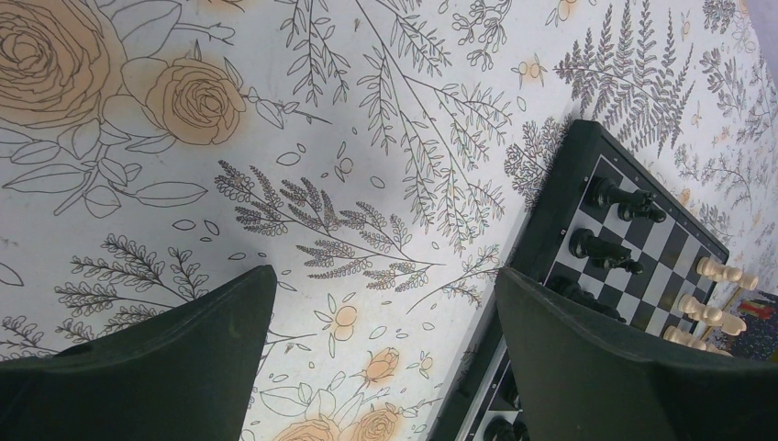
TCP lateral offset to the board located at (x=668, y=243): Right 21.2 cm
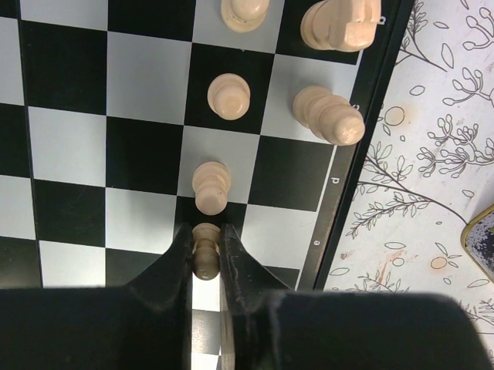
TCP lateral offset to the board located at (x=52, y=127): Left 6.4 cm
